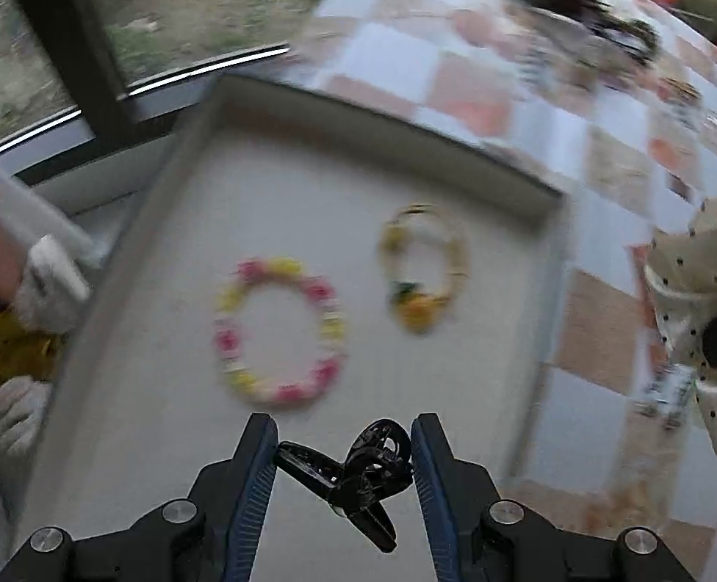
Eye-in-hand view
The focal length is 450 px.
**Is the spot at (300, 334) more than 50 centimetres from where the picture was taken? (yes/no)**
no

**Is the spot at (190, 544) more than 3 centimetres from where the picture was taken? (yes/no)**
yes

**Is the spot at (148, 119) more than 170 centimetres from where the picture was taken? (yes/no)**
no

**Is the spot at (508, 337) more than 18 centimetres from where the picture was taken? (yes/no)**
yes

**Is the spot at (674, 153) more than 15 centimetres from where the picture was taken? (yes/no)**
yes

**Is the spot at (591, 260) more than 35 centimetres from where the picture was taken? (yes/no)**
no

